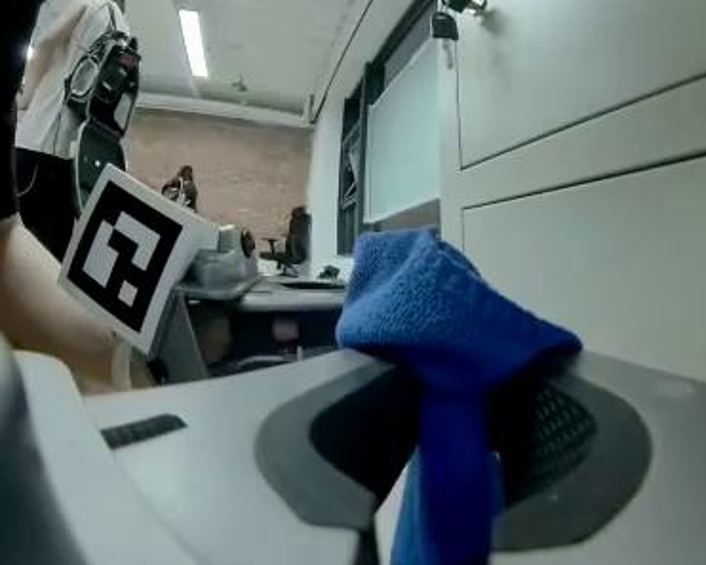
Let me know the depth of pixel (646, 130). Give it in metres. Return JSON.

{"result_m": 0.06}

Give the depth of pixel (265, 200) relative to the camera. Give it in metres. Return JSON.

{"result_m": 4.47}

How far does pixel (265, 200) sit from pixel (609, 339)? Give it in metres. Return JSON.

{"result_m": 4.78}

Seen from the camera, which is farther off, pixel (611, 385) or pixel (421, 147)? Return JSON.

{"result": "pixel (421, 147)"}

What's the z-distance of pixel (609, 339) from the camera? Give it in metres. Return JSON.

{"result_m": 0.10}

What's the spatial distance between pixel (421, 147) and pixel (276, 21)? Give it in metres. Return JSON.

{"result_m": 2.45}

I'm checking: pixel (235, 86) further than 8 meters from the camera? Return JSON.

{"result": false}

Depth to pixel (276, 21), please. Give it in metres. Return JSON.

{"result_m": 2.47}

